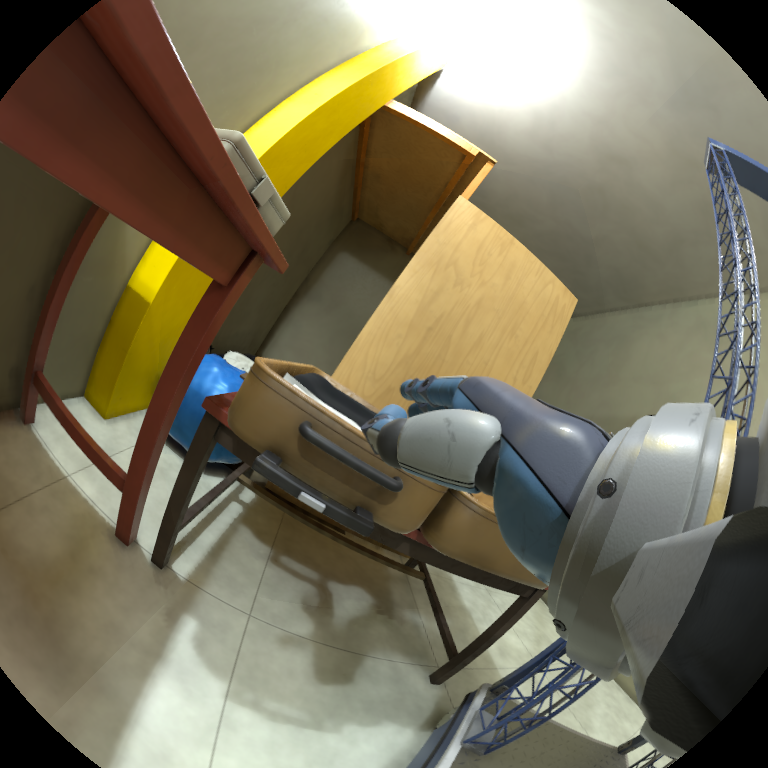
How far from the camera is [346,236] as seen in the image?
2.651m

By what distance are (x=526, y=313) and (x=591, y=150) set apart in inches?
53.27

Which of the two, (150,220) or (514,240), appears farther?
(514,240)

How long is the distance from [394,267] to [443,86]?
181.3 cm

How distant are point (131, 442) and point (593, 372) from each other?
3.293 m

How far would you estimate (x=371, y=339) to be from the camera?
1141 millimetres

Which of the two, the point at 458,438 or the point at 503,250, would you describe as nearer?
the point at 458,438

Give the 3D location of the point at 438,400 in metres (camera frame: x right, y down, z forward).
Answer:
(0.027, 0.008, 0.142)

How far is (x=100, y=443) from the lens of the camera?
1.908 ft

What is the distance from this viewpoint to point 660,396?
1420 mm

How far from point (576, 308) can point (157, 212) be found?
3648 millimetres

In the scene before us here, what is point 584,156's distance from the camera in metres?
1.143

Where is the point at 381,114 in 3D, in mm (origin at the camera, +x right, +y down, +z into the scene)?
(-15, -1589, 1167)

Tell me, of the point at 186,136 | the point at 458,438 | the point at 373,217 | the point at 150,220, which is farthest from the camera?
the point at 373,217

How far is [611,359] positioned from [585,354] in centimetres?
39.7

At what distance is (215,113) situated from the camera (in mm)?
486

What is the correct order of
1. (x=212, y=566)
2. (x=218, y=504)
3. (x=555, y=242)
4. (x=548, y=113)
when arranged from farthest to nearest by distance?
1. (x=555, y=242)
2. (x=548, y=113)
3. (x=218, y=504)
4. (x=212, y=566)

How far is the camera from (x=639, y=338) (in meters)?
1.834

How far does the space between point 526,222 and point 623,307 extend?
1323mm

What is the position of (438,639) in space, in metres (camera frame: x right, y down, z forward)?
(0.193, 0.906, 0.723)

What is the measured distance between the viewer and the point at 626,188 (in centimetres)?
111.1

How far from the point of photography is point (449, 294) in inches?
46.10

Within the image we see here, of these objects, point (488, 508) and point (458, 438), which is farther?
point (488, 508)
